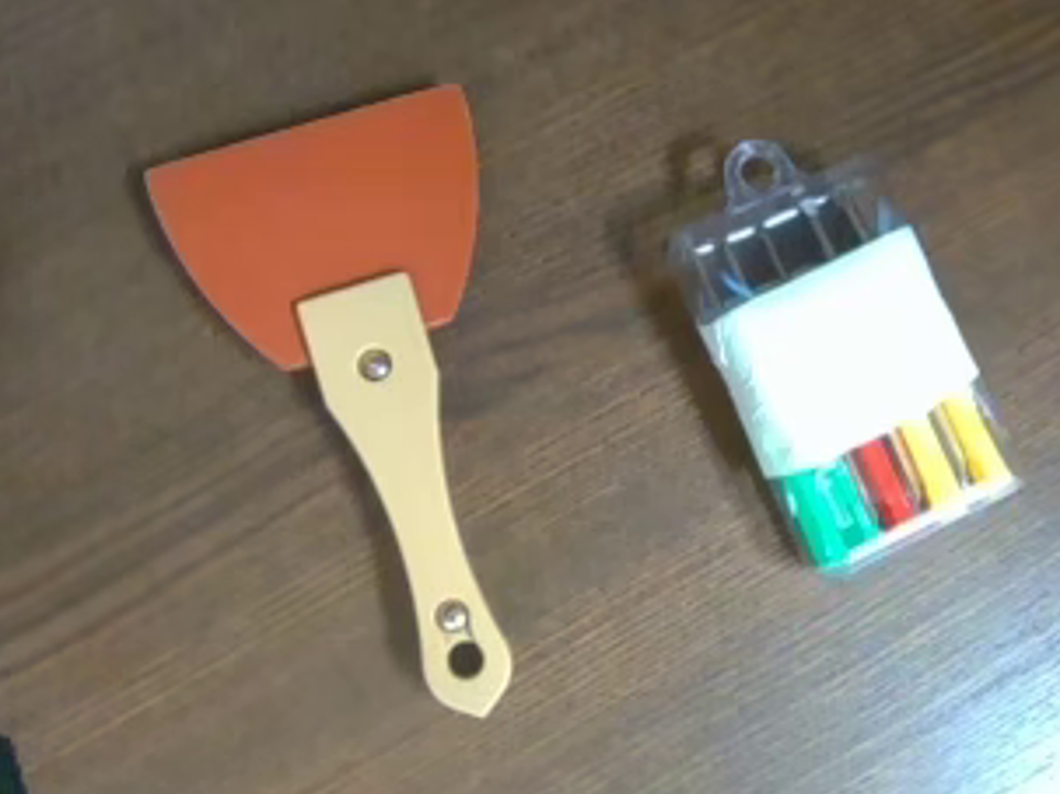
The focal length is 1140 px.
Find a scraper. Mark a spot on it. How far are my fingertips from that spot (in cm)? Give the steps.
Where the fingertips would meet: pixel (557, 791), depth ≈ 9.5 cm
Scraper: pixel (316, 218), depth ≈ 34.1 cm
Forward = object depth - fingertip depth = 34.1 - 9.5 = 24.6 cm
Right of the fingertips ≈ -7.3 cm
Down from the fingertips ≈ -8.2 cm
Straight-line distance = √(forward² + right² + down²) = √(24.6² + (-7.3)² + (-8.2)²) = 26.9 cm
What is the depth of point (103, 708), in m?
0.329
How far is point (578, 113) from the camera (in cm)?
36.5
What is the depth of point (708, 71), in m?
0.370
